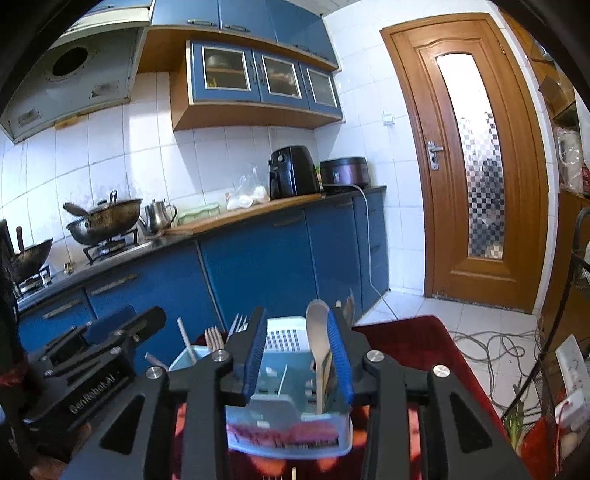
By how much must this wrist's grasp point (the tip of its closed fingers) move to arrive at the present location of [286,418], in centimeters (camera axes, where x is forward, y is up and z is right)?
(4.0, -11.3, -1.0)

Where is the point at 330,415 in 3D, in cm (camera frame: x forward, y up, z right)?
(16.8, -14.5, 3.2)

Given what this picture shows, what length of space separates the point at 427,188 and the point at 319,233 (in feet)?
2.630

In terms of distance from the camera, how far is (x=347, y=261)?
119.9cm

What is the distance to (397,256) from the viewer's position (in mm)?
1512

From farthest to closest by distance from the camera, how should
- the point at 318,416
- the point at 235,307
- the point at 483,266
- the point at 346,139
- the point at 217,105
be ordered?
the point at 346,139, the point at 483,266, the point at 217,105, the point at 235,307, the point at 318,416

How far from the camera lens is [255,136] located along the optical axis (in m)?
1.294

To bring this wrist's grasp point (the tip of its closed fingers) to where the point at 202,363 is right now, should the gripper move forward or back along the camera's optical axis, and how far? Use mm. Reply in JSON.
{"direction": "back", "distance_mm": 58}

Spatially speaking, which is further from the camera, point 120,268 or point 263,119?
point 263,119

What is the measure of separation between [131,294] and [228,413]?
20.15 inches

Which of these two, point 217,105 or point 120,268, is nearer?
point 120,268

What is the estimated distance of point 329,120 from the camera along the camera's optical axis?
4.661 feet

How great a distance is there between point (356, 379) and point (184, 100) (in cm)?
113.1

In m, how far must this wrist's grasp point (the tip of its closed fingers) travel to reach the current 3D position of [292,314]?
0.845

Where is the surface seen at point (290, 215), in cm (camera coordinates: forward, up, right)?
(88.2, 16.2, -2.1)

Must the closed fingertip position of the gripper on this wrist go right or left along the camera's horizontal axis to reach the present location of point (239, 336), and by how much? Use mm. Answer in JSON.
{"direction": "left", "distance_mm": 26}

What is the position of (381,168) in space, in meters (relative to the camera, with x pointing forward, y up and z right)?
(1.377, 0.595, 0.582)

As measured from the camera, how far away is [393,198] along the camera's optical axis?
1.394 metres

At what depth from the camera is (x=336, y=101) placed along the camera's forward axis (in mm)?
1343

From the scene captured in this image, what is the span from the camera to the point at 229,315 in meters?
0.738

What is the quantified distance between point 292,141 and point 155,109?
98.0 cm

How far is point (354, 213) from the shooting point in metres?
1.197

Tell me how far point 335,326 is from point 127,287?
625 mm

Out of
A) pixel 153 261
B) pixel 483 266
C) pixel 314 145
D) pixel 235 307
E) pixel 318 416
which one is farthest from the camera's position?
pixel 314 145

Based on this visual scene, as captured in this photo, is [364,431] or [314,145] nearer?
[364,431]

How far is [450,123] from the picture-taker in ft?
3.028

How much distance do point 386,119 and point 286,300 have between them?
50.64 inches
